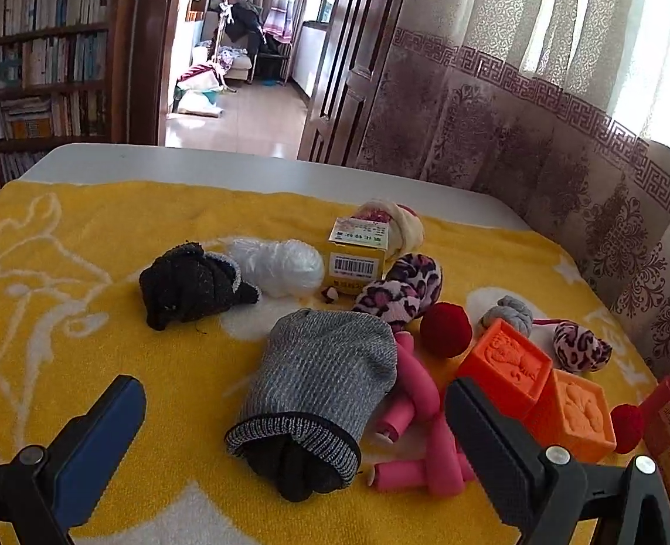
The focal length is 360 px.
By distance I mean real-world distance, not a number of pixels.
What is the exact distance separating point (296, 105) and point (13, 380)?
151.87 inches

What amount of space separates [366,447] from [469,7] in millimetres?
671

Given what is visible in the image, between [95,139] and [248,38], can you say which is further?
[248,38]

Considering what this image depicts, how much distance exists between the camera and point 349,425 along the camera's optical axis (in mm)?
150

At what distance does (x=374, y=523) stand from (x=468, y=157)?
23.61 inches

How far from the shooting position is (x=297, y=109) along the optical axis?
134.49 inches

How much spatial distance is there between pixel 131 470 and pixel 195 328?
0.105m

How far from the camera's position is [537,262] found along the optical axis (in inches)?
17.43

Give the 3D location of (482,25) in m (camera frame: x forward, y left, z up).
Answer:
(0.474, -0.265, 0.416)

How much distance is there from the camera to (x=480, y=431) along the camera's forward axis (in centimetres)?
8.6

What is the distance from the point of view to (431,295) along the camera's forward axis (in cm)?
25.7

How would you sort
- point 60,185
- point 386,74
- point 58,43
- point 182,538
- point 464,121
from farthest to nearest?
point 58,43 > point 386,74 > point 464,121 > point 60,185 > point 182,538

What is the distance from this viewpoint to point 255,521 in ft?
0.447

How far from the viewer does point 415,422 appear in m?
0.204

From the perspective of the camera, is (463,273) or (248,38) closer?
(463,273)

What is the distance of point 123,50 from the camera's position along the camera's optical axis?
1.063 meters

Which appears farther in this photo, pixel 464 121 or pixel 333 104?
pixel 333 104

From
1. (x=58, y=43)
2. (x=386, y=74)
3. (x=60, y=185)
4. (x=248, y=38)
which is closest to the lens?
(x=60, y=185)

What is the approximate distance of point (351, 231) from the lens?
277 millimetres

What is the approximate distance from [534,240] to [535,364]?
0.335 metres

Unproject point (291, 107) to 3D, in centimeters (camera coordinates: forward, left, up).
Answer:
(340.2, 41.7, 168.7)

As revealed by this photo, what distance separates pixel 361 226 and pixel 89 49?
143.9cm

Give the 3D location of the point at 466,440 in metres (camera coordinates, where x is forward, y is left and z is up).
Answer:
(0.093, -0.040, -0.048)
